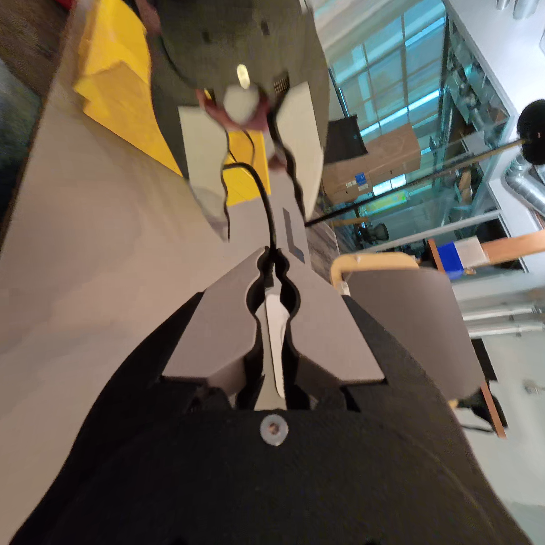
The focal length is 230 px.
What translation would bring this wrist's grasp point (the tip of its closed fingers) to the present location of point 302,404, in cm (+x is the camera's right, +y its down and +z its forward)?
(6.2, 28.8, 32.3)

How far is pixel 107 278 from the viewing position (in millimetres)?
260

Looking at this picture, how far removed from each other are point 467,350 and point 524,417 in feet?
14.55

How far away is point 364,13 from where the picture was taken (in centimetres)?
367.8

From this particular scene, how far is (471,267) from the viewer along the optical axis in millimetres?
1518

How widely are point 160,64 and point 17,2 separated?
152.1cm

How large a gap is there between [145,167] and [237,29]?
28.9cm

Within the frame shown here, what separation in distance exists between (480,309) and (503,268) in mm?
699

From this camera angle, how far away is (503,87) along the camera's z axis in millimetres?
2521

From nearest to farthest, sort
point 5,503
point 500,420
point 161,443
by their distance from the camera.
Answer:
point 161,443, point 5,503, point 500,420

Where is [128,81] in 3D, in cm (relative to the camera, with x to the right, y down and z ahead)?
(-15.9, -21.1, 25.2)

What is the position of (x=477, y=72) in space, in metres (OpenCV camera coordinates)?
(3.080, -3.007, 3.444)

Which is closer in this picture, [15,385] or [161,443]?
[161,443]

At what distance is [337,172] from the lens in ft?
12.76

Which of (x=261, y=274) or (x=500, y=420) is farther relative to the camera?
(x=500, y=420)

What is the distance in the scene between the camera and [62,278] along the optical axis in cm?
22.6

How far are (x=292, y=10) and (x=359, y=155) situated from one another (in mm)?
1229

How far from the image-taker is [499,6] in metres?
2.70

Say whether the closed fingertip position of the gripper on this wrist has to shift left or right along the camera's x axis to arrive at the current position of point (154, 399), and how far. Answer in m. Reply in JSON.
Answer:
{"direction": "left", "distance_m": 0.030}

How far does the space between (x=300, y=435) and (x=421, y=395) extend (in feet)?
0.12

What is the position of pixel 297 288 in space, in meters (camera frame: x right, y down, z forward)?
(0.011, 0.007, 0.098)

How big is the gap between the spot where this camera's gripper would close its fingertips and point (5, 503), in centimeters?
26.3

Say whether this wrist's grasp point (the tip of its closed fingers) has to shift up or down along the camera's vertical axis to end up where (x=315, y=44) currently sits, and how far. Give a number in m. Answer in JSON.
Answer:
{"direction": "up", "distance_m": 0.114}

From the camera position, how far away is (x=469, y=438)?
3.42 meters

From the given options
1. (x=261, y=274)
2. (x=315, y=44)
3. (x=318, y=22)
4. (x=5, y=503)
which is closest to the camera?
(x=261, y=274)

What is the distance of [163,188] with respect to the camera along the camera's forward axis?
36.4 cm

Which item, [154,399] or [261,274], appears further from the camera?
[261,274]
